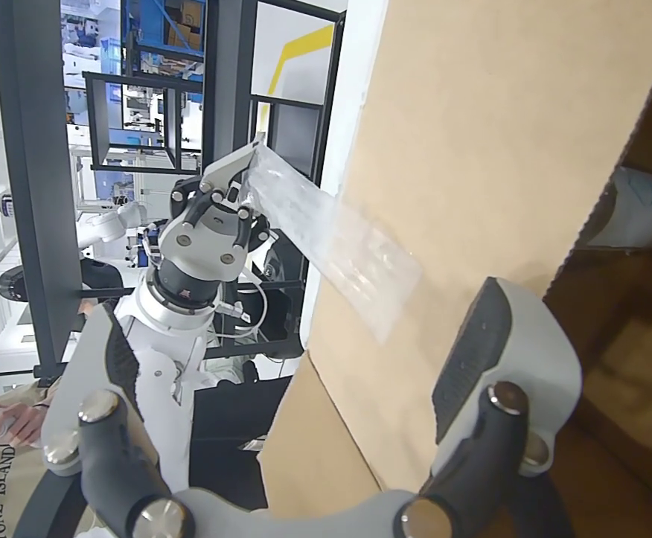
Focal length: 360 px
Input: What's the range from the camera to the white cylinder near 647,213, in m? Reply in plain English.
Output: The white cylinder near 647,213 appears at a camera distance of 0.16 m.
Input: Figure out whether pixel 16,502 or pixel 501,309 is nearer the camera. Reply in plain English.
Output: Between pixel 501,309 and pixel 16,502, the lens is nearest to pixel 501,309.
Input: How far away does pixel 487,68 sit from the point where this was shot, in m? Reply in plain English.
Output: Looking through the camera, pixel 487,68 is about 0.11 m away.
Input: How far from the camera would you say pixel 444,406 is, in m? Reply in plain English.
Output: The photo places pixel 444,406 at a depth of 0.09 m.
